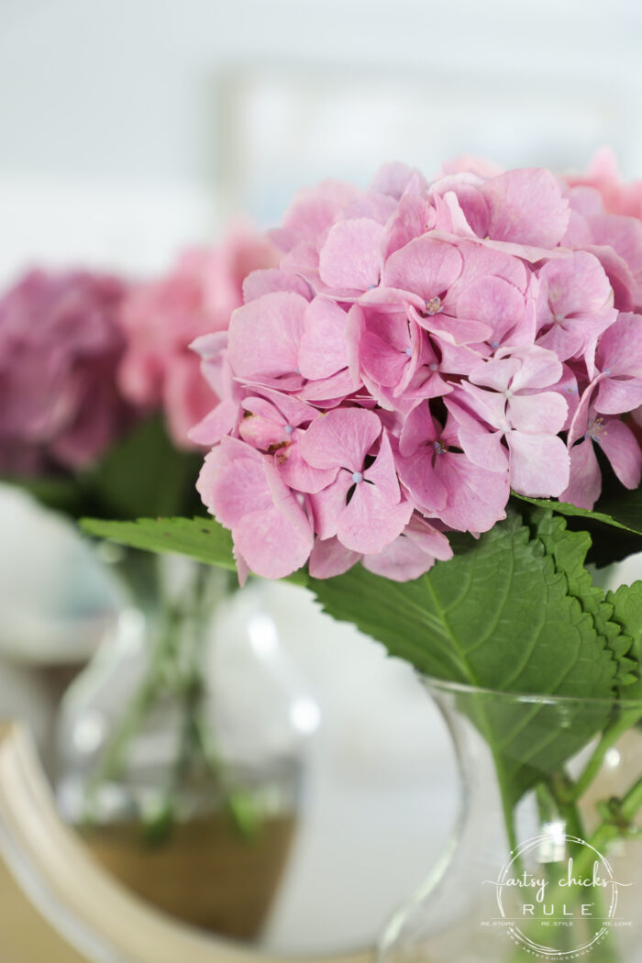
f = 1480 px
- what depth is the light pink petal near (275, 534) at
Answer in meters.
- approx. 0.377 meters
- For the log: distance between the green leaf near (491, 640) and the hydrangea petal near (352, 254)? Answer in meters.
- approx. 0.114 meters
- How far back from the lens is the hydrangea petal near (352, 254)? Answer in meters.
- approx. 0.373 meters
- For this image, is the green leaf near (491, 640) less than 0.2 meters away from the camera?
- no
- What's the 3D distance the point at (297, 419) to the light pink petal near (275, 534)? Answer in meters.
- approx. 0.030 meters
